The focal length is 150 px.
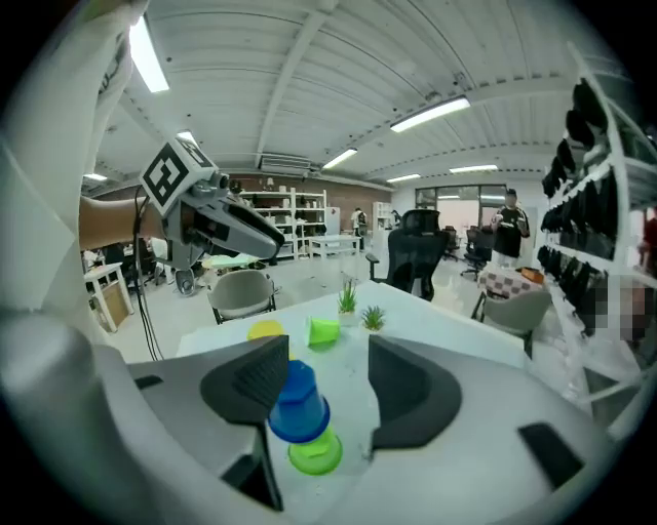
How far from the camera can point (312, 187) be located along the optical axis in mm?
4536

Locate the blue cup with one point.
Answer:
(301,401)

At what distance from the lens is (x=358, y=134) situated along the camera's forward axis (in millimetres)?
2627

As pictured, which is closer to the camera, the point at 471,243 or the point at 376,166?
the point at 471,243

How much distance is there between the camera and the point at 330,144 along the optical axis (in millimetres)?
3041

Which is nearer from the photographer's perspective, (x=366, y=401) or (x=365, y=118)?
(x=366, y=401)

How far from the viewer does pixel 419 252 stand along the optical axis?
103.8 cm

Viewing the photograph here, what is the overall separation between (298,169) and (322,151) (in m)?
0.950

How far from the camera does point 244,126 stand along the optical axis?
6.726ft

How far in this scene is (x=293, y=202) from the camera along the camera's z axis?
158.77 inches

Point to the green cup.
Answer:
(316,451)

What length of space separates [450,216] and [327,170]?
4360mm

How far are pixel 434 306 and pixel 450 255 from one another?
520.9cm

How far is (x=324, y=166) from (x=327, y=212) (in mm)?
1402

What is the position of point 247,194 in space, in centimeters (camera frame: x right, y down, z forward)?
(-199.5, -161.7, 341.4)

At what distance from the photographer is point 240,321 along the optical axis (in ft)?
1.404

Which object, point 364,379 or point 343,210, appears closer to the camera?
point 364,379

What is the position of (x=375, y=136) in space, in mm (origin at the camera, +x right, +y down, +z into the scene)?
(894, -2348, 2433)

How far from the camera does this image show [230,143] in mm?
2477
